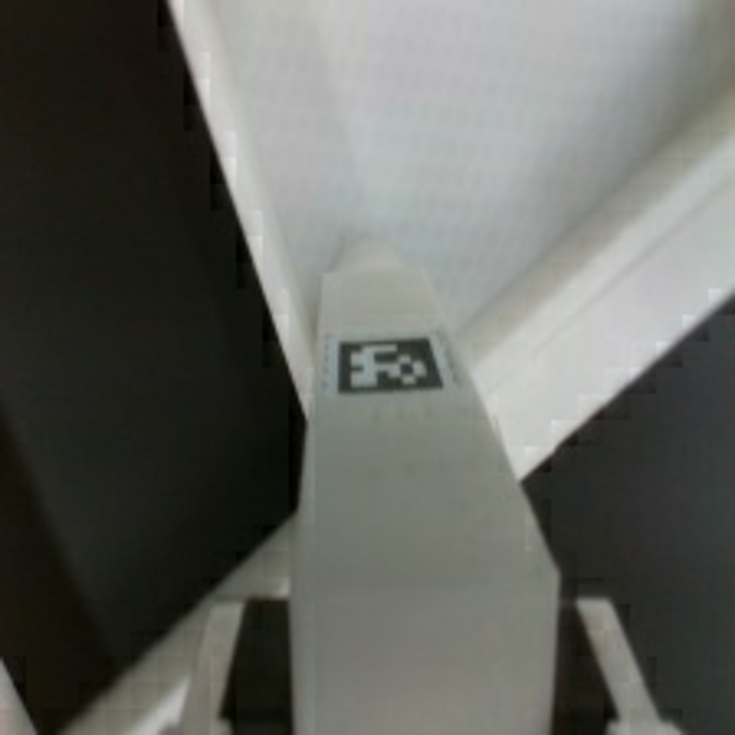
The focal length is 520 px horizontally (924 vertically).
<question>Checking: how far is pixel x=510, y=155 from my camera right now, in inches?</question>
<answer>7.3</answer>
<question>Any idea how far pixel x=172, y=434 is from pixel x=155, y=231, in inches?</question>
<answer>1.6</answer>
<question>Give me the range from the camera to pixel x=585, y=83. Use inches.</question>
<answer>7.2</answer>
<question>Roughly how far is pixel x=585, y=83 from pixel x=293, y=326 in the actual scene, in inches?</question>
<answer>4.5</answer>
